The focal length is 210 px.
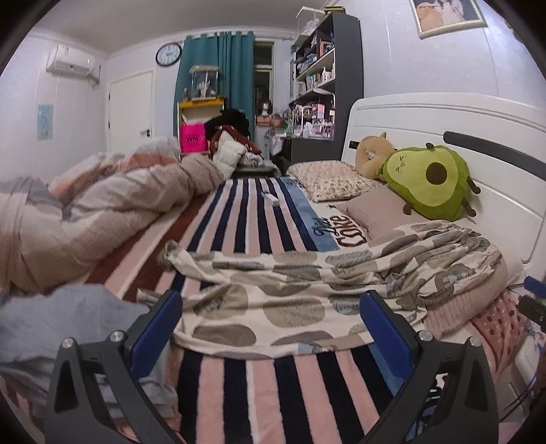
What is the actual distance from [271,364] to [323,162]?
52.92 inches

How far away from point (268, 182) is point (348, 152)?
666 millimetres

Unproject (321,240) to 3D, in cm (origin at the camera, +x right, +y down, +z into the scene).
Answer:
(15.2, 2.9, 63.2)

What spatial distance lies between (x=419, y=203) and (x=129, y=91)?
3.64 meters

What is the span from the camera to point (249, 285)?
1.366 feet

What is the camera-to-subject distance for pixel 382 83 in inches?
41.24

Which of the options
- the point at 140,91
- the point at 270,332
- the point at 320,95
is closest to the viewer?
the point at 270,332

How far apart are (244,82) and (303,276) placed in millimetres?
2876

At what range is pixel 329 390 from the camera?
22.5 cm

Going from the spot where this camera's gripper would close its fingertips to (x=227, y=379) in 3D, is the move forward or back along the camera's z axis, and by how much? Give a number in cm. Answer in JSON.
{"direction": "forward", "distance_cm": 11.1}

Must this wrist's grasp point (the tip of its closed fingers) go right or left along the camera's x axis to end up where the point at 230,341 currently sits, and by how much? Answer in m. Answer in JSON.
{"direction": "left", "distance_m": 0.067}

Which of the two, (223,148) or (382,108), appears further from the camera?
(223,148)

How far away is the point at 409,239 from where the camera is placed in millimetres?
455

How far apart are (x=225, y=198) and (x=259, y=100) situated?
236.9 cm

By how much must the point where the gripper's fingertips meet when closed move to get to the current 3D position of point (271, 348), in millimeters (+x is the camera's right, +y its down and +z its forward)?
(1, 151, 167)

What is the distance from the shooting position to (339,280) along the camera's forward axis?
0.42 meters

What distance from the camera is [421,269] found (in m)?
0.38

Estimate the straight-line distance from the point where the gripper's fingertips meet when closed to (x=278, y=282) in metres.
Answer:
0.31

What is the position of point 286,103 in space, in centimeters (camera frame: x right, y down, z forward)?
(21.0, -182.1, 262.0)

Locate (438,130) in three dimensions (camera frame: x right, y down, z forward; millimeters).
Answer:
(726, -436, 615)

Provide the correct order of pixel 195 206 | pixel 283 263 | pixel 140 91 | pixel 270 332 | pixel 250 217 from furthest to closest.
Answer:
1. pixel 140 91
2. pixel 195 206
3. pixel 250 217
4. pixel 283 263
5. pixel 270 332

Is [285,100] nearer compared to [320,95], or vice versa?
[320,95]

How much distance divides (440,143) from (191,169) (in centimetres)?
109.8

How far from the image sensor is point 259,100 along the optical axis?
260.5cm

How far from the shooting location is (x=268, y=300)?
384 millimetres

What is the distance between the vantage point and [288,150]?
5.137ft

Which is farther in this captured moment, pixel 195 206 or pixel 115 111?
pixel 115 111
